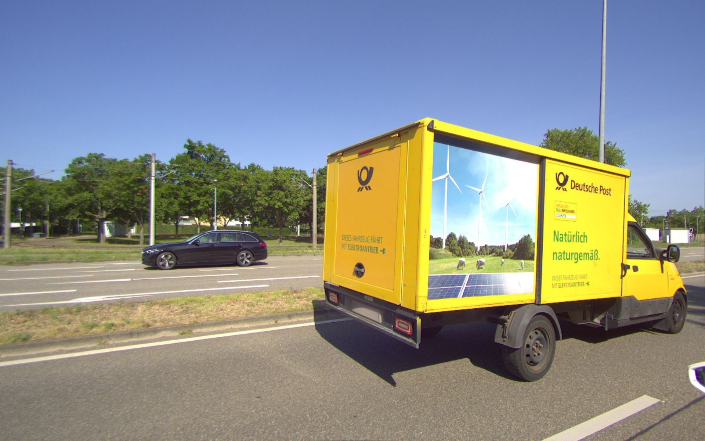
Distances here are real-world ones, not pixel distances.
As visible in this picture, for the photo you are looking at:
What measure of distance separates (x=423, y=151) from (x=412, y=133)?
0.59ft

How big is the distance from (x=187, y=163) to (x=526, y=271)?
37331 mm

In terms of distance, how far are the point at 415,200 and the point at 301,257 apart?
1058 mm

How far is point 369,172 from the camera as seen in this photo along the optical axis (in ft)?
8.59

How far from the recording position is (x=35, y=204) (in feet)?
199

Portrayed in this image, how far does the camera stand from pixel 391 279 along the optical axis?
2733 mm

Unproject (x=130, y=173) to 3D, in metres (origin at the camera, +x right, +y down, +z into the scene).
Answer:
(-22.68, -4.80, 36.40)

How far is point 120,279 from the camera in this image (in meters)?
9.86

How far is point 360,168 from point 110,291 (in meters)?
7.55

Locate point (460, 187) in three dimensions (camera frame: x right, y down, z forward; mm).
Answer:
(899, -288, 3089)

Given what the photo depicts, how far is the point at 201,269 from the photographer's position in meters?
12.4

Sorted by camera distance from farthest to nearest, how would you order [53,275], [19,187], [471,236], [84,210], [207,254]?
1. [19,187]
2. [84,210]
3. [207,254]
4. [53,275]
5. [471,236]

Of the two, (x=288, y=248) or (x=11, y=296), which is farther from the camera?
(x=11, y=296)

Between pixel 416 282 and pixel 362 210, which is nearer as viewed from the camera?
pixel 362 210

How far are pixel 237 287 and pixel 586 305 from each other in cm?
680

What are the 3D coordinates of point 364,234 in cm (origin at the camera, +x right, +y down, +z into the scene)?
(7, 8, 262)

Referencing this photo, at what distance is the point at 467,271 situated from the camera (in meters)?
3.13

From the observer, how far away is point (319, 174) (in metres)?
2.42

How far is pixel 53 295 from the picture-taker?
729cm

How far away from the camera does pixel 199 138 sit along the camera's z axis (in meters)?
39.0

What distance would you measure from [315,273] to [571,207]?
302 cm

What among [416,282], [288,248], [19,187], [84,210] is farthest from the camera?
[19,187]

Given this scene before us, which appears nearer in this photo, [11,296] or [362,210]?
[362,210]
